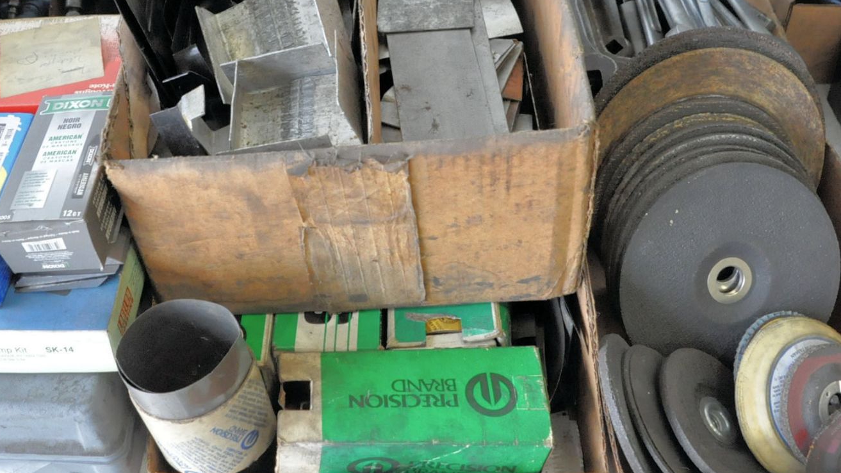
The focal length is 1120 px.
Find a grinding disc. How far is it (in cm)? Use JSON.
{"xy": [724, 81], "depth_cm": 93.1}
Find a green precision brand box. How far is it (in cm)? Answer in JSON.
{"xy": [414, 414], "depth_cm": 79.4}
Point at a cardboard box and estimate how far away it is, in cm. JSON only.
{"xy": [376, 186], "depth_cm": 77.0}
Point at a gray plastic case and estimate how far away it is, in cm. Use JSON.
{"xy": [22, 428], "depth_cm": 78.1}
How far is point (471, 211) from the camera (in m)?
0.797
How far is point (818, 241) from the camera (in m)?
0.871
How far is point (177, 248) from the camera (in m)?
0.822
